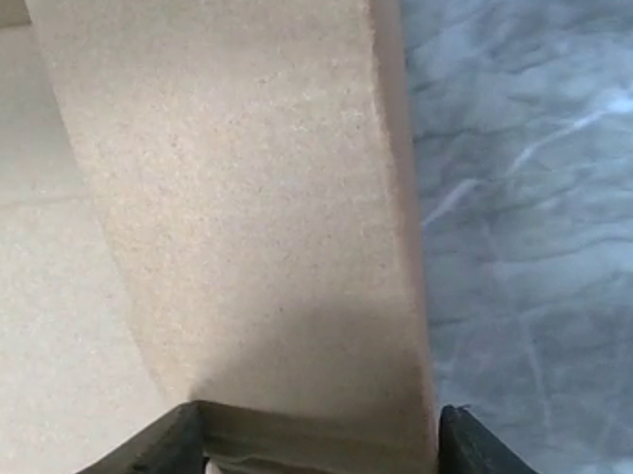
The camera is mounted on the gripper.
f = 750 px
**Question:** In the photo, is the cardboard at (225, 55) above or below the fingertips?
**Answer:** above

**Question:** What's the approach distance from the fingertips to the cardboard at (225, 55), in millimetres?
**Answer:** 24 millimetres

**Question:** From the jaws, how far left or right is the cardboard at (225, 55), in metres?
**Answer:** 0.014 metres left

